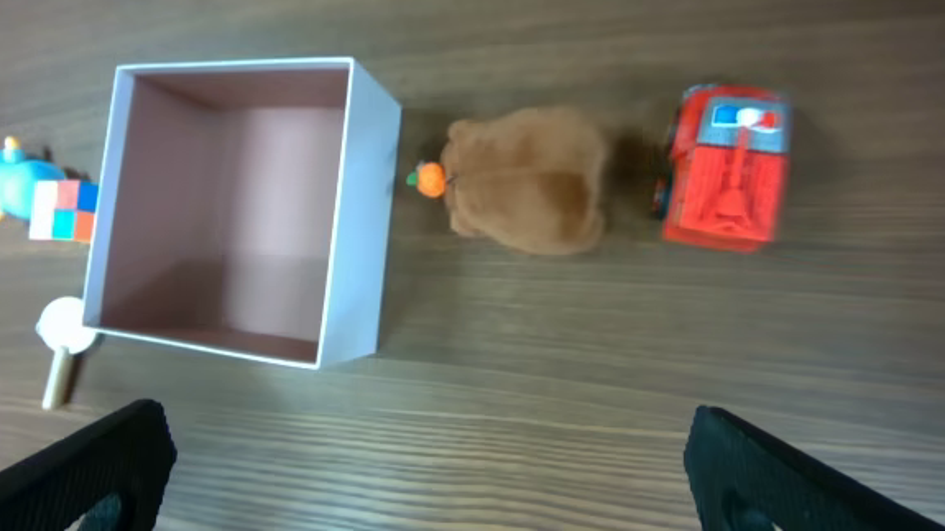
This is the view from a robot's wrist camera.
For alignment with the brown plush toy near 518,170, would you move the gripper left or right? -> Right.
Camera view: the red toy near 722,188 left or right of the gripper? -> Right.
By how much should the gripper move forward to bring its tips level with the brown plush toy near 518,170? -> Approx. 22.4 centimetres.
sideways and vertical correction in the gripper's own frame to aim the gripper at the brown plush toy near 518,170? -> 5.1 centimetres right and 2.4 centimetres down.
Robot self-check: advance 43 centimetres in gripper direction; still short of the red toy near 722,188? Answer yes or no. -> No.
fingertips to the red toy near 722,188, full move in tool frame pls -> 15.8 centimetres right, 2.6 centimetres down and 20.0 centimetres forward.
